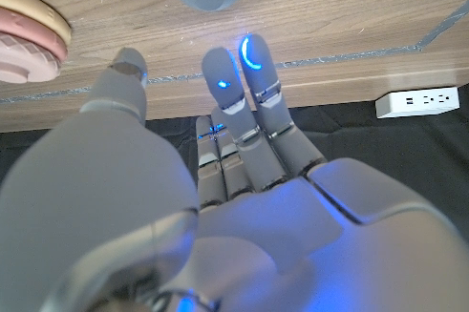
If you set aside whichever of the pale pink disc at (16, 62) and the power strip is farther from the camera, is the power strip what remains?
no
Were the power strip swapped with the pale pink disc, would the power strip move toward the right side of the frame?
no
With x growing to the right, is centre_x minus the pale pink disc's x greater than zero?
yes
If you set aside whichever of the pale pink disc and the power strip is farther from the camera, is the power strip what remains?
no
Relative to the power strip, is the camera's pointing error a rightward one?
no
